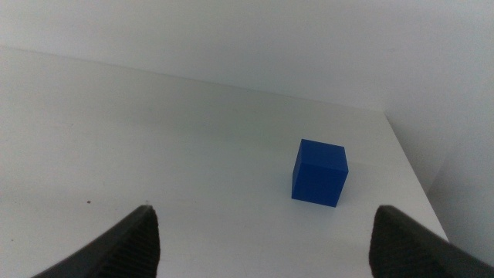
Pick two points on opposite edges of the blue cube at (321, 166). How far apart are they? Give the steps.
True size ≈ 6.7 cm
Edges: (314, 202), (326, 143)
Size in pixels = √((326 − 314)² + (202 − 143)²) = 60 px
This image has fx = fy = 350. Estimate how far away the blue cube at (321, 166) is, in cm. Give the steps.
Depth = focal length × true size / size in pixels = 350 × 6.7 / 60 = 39.1 cm
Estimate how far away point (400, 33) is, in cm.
55.4
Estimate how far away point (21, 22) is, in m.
0.615
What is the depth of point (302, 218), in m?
0.362
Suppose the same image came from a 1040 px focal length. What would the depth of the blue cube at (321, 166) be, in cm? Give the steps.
Depth = focal length × true size / size in pixels = 1040 × 6.7 / 60 = 116.1 cm
